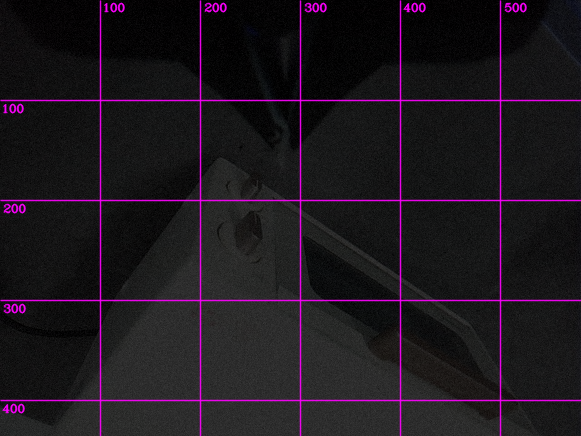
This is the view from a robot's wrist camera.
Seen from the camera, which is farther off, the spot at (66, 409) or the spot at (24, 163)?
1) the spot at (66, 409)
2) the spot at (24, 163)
2
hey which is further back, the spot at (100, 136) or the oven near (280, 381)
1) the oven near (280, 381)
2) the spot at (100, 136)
2
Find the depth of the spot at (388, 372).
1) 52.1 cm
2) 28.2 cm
2
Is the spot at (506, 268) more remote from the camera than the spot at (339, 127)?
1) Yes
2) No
1
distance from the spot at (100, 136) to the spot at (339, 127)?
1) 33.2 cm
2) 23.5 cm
2
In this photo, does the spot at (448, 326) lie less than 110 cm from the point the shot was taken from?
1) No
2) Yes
2
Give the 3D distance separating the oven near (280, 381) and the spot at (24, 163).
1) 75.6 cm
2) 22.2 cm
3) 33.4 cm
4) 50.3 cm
3
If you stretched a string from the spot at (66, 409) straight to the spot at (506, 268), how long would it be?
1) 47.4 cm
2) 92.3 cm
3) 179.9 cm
1
